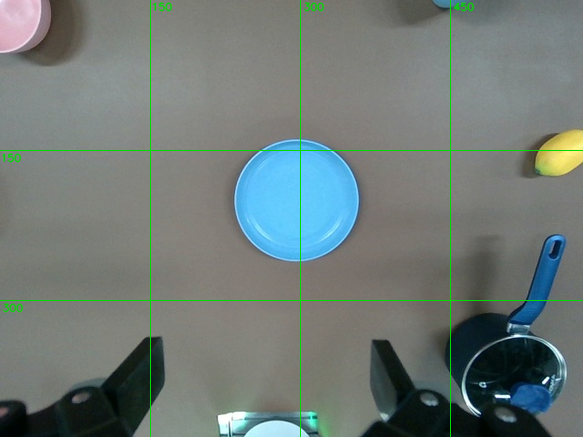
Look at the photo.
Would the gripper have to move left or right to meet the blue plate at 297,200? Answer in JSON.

{"answer": "right"}

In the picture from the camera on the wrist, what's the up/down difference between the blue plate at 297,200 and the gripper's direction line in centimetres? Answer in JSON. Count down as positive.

{"down_cm": -4.2}

